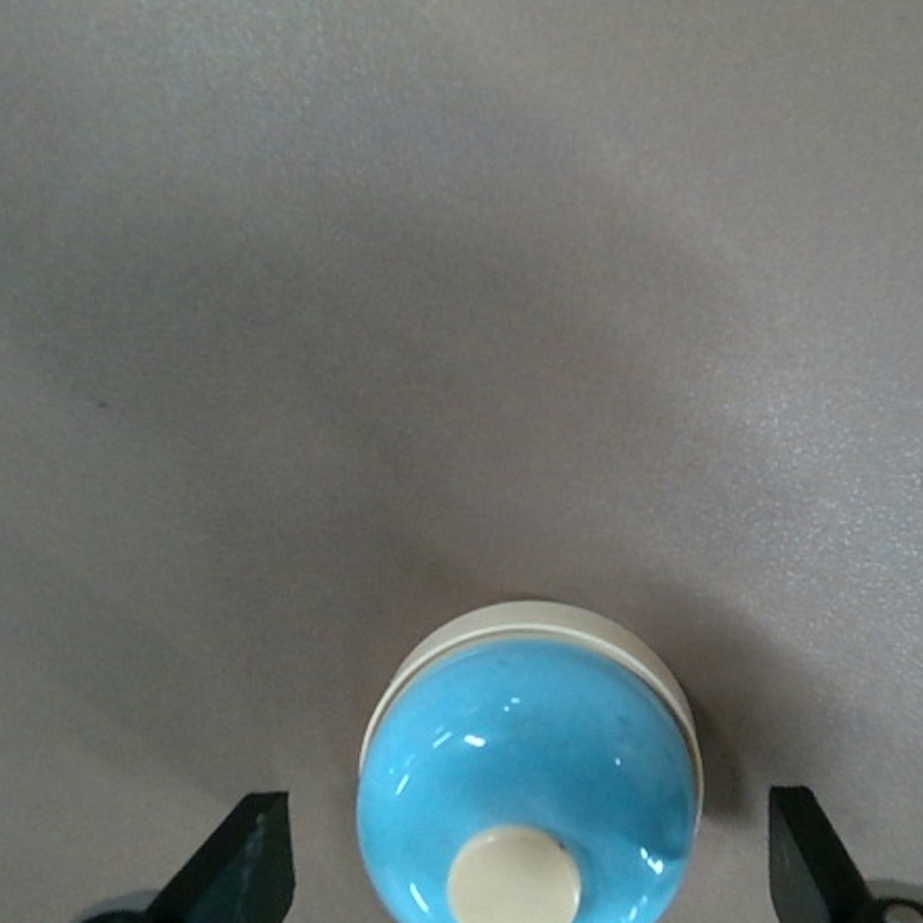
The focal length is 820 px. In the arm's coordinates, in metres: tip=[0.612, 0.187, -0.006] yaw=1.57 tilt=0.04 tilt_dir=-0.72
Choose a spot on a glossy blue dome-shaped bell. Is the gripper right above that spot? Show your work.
Glossy blue dome-shaped bell: at (528, 821)
Going straight down, the gripper lands at: (529, 803)
Gap right in the image ≈ 0.004 m
Gap up in the image ≈ 0.020 m, after correcting for the viewing angle (in raw pixels, the point is below the landing spot)
Image right, in the arm's axes = (cos(yaw), sin(yaw)) = (cos(1.57), sin(1.57)) = (0.001, 1.000)
Image up, in the arm's axes = (-sin(yaw), cos(yaw)) = (-1.000, 0.001)
Move = gap right × image right + gap up × image up = 0.004 × (0.001, 1.000) + 0.020 × (-1.000, 0.001) = (-0.020, 0.004) m
New position = tip + move = (0.612, 0.187) + (-0.020, 0.004) = (0.592, 0.191) m
Length of the move = √((-0.020)² + 0.004²) = 0.02040 m
Lined up (within 0.02 m)? 0.02040 ≥ 0.02, so no
